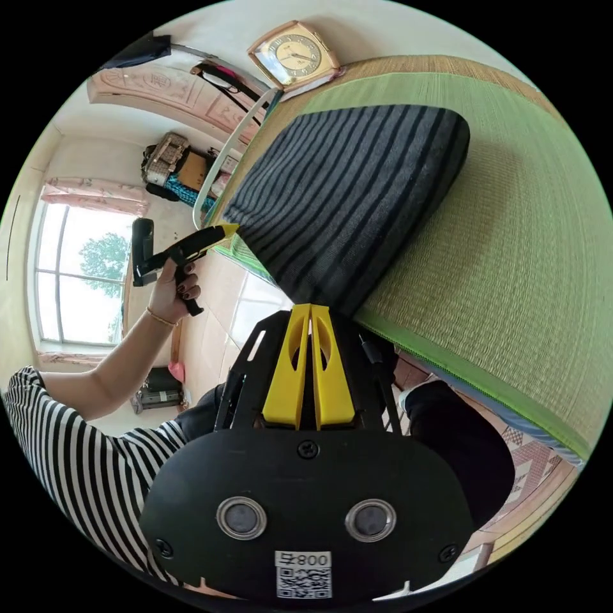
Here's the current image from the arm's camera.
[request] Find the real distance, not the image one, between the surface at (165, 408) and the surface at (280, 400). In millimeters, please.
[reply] 3965
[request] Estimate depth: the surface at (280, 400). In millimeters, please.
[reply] 64
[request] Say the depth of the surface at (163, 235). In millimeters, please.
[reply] 1969
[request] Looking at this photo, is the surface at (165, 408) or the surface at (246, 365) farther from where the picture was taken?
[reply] surface at (165, 408)
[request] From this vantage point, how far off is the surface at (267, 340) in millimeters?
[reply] 89
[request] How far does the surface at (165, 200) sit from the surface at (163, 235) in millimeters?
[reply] 505
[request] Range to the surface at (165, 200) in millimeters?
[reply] 1734
